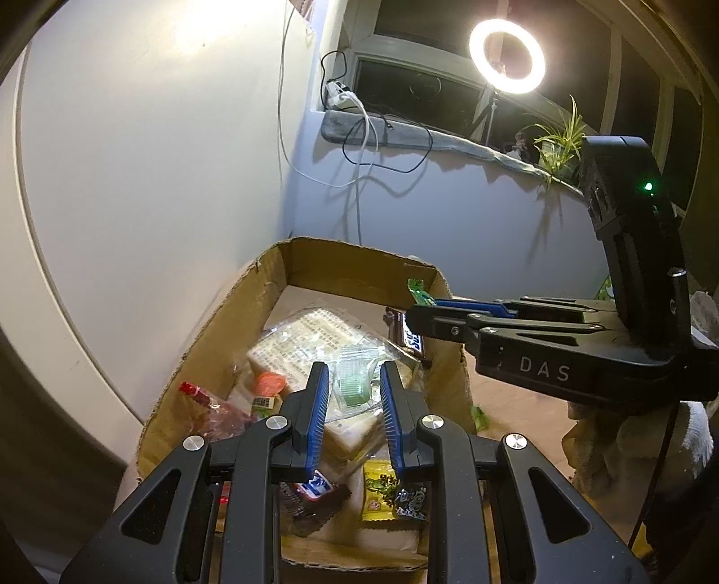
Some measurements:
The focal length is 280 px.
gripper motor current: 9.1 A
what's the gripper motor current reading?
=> 9.1 A
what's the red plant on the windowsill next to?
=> The plant is green, not red; it's by the window
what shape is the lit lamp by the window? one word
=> Ring
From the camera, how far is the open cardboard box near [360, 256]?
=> Approx. 28.0cm.
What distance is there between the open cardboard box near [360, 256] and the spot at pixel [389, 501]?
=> Approx. 22.2cm.
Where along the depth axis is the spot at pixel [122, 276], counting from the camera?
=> Approx. 13.4cm.
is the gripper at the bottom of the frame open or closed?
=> Open
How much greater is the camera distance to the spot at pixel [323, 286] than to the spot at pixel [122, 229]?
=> Approx. 17.5cm.
